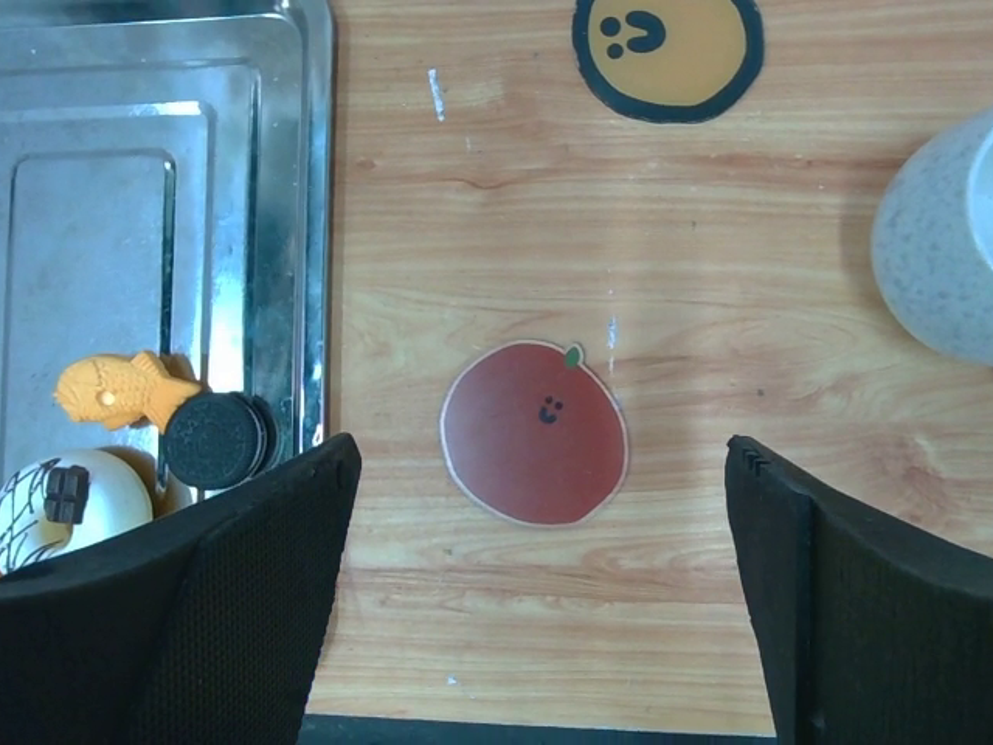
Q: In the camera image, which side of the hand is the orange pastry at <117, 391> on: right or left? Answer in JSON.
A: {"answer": "left"}
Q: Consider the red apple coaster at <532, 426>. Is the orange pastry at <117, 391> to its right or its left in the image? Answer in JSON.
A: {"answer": "left"}
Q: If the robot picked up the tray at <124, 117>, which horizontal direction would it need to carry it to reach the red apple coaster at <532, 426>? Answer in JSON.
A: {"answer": "right"}
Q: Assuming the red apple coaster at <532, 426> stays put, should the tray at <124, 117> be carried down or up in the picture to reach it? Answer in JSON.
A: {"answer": "down"}
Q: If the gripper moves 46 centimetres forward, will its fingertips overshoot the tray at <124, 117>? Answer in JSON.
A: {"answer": true}
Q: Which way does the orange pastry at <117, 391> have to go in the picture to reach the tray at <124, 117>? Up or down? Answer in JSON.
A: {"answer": "up"}
